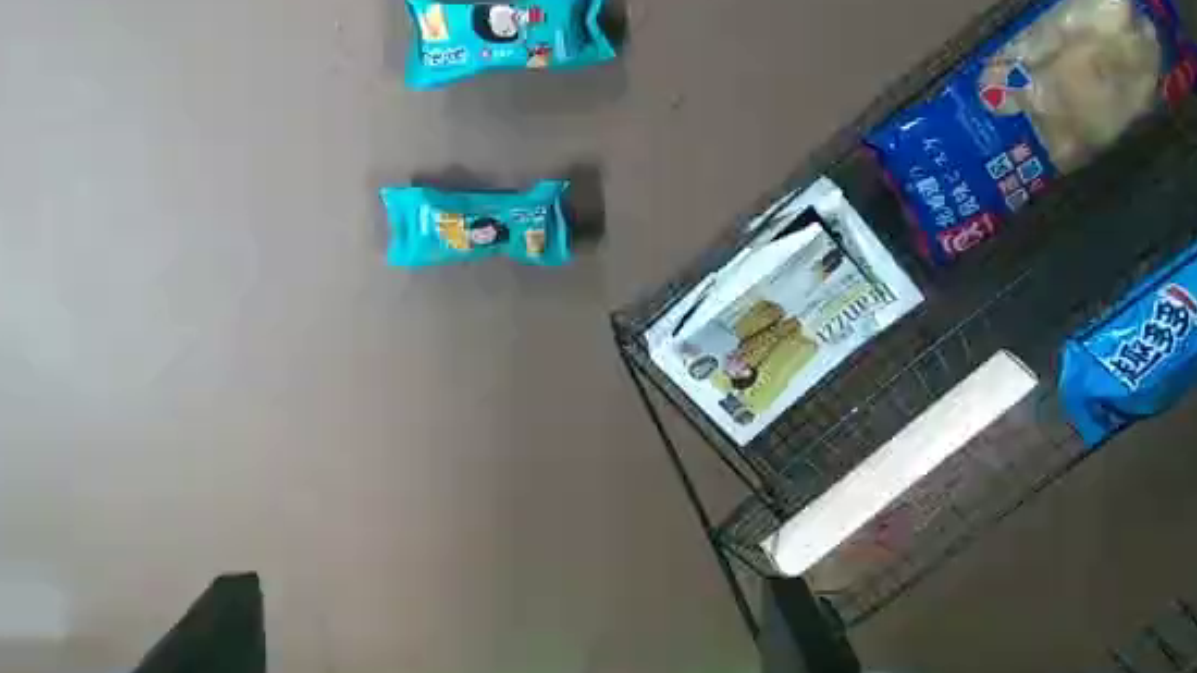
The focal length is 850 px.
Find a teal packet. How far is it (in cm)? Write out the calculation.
Location: (549, 27)
Edge pixels: (412, 42), (598, 23)
Apparent size = sqrt((598 - 412)^2 + (42 - 23)^2) = 187 px
Physical size: about 11.3 cm
Distance from the camera = focal length * physical size / apparent size = 850 * 11.3 / 187 = 51.4 cm
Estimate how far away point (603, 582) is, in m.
0.65
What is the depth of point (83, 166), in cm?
56.2
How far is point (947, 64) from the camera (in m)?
0.54
